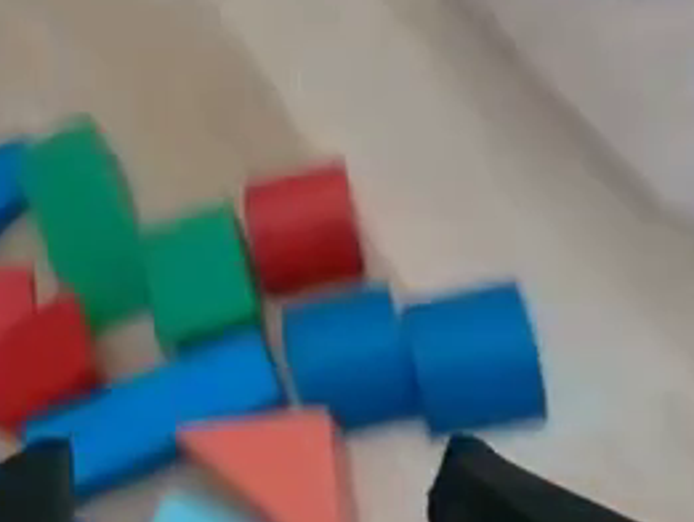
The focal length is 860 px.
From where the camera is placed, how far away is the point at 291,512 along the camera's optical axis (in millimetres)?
201

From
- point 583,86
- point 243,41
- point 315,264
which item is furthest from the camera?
point 243,41

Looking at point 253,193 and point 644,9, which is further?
point 644,9

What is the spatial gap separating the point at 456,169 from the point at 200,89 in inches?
3.67

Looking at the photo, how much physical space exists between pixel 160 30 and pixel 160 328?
0.13 meters

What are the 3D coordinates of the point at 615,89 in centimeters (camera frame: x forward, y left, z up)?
(27.0, -7.5, 4.9)

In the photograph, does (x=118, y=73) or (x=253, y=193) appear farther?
(x=118, y=73)

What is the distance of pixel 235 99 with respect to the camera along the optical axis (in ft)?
0.96

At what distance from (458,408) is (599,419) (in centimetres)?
3.6

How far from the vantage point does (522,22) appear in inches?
11.26

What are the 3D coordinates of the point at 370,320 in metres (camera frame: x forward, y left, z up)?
(0.227, -0.005, -0.016)

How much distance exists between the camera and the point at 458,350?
22.1 centimetres

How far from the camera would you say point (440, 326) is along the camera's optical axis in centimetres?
22.4

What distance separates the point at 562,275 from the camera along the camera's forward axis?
0.25 metres

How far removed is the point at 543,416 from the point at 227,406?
80 millimetres

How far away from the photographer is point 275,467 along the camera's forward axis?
0.21 meters

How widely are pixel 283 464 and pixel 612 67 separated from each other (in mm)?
154

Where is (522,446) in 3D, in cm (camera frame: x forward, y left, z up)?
(22.9, -4.3, -4.7)

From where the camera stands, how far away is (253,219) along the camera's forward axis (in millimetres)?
248

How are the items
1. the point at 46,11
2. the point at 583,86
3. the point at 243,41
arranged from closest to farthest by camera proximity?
1. the point at 583,86
2. the point at 243,41
3. the point at 46,11

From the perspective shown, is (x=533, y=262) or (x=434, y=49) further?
(x=434, y=49)

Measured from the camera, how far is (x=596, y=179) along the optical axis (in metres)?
0.26
